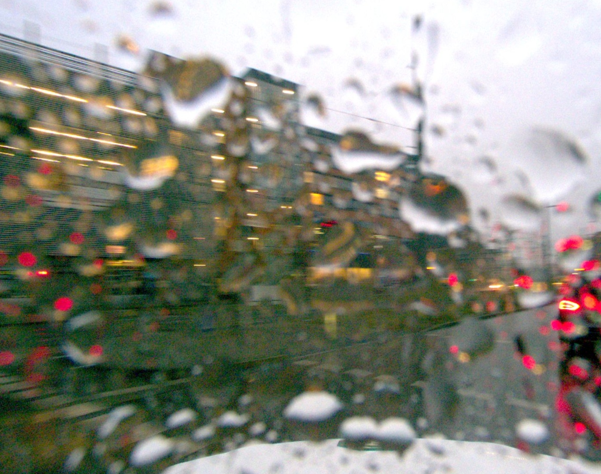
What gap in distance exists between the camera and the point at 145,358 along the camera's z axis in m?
8.10

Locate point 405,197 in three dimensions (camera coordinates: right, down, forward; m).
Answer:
(7.18, -2.59, 27.52)

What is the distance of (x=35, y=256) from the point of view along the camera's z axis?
1650 inches

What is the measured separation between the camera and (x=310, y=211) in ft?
211

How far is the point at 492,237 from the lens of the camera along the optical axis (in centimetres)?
2189

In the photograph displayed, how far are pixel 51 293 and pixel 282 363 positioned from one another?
141 feet

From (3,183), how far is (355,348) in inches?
1650

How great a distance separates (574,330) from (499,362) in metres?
1.57

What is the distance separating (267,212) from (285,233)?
886 mm

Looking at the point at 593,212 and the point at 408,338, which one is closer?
the point at 593,212

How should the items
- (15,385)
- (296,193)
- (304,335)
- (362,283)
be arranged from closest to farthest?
(15,385) → (304,335) → (296,193) → (362,283)

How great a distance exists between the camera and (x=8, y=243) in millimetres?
40536

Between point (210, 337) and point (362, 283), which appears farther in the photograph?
point (362, 283)

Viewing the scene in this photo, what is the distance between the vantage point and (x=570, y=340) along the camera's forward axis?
7.33 metres

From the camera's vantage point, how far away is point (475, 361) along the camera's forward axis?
737 cm

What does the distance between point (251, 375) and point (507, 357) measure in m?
5.01

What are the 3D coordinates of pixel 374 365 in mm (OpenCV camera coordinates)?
(1379, 2314, 7343)

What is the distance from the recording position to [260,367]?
7859 mm

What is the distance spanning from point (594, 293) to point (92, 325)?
20.8 m

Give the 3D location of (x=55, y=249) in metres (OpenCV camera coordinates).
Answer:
(-21.71, 1.32, 42.27)

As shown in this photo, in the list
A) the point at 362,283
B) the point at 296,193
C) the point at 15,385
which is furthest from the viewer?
the point at 362,283

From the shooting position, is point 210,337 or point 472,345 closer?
point 210,337

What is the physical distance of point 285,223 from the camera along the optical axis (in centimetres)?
1443
